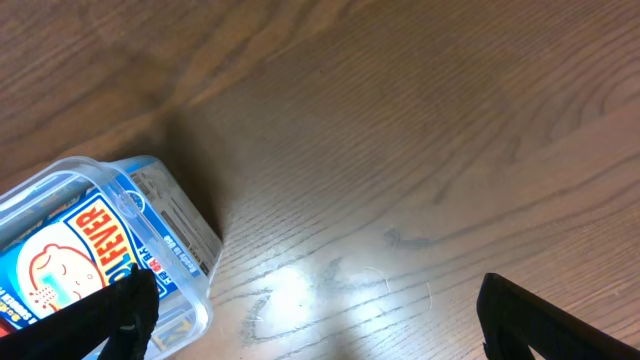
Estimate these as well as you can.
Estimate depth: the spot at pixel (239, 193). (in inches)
11.2 inches.

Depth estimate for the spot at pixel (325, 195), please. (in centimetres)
28.9 centimetres or so.

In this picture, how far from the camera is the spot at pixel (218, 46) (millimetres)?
About 256 millimetres from the camera.

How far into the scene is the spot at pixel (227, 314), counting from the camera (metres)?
0.312 metres.

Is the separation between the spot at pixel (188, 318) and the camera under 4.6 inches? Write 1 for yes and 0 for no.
0

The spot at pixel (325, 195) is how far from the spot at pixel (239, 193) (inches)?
It's about 3.0 inches.

